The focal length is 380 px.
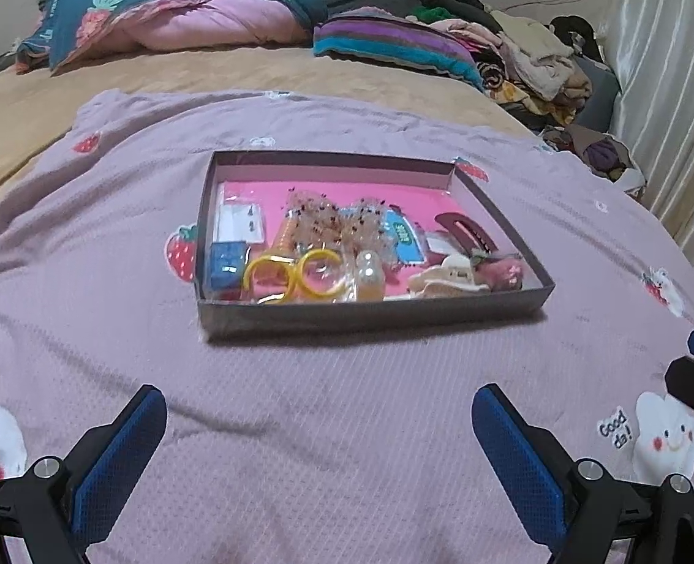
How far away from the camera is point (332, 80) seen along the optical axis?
83.9 centimetres

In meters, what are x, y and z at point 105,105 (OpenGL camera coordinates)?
(-0.412, 0.313, -0.506)

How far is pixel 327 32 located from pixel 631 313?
3.850ft

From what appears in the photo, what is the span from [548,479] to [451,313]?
0.228 m

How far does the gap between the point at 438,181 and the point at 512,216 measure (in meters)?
0.109

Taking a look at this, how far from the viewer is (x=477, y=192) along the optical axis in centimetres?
42.9

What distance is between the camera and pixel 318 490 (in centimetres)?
19.0

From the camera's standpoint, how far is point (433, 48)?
109.9 cm

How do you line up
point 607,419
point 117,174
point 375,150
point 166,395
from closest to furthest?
point 166,395 < point 607,419 < point 117,174 < point 375,150

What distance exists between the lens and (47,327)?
219 mm

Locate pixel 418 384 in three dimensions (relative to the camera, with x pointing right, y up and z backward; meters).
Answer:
(0.051, -0.072, -0.256)

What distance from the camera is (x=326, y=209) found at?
0.337 meters

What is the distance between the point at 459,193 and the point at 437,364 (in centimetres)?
26.6

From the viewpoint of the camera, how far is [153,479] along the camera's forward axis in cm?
17.1

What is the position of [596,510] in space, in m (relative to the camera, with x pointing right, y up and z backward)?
(0.051, -0.045, -0.053)

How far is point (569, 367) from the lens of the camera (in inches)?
11.45

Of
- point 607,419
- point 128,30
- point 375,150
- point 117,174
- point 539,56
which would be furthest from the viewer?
point 539,56

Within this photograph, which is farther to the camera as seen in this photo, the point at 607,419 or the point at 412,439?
the point at 607,419

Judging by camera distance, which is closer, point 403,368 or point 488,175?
point 403,368

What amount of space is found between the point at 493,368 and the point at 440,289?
7.6cm

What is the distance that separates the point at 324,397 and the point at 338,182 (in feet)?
0.921

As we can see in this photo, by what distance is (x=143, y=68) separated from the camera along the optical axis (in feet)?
2.687

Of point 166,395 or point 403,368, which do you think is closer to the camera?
point 166,395
